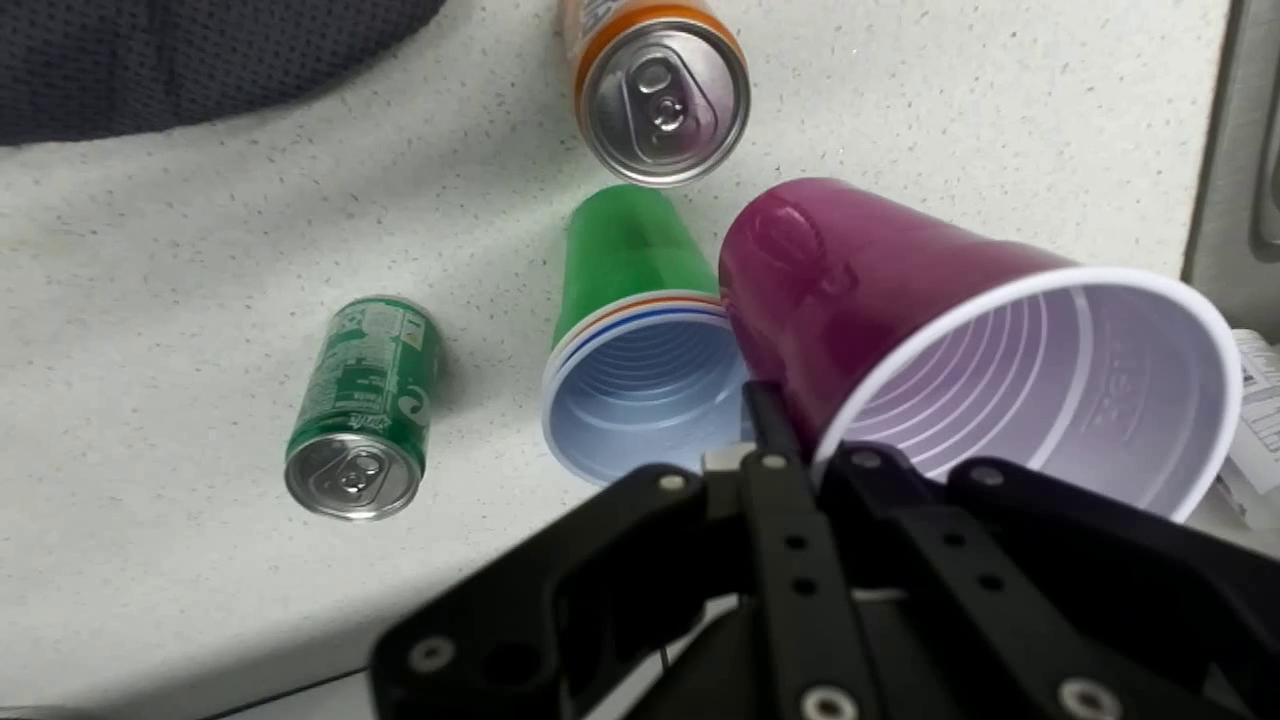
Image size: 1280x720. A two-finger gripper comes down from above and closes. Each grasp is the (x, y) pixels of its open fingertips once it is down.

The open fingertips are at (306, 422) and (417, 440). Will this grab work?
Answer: No

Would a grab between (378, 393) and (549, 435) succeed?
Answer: No

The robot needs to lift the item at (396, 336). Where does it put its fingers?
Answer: [[270, 415], [449, 447]]

